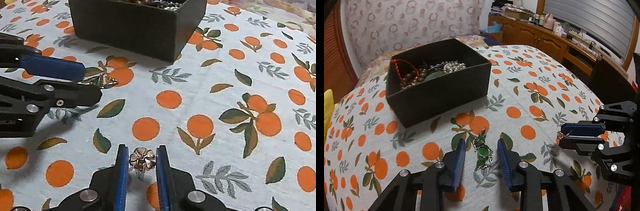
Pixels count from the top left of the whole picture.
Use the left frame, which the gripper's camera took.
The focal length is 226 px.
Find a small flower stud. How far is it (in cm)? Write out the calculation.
Pixel: (142, 159)
Endpoints: (142, 147), (142, 172)
Size in the image = 172 - 147 = 25 px
True size ≈ 1.5 cm
Depth = focal length · true size / size in the image = 226 · 1.5 / 25 = 13.6 cm
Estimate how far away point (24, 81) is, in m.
0.213
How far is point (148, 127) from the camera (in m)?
0.170
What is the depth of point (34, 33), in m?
0.281
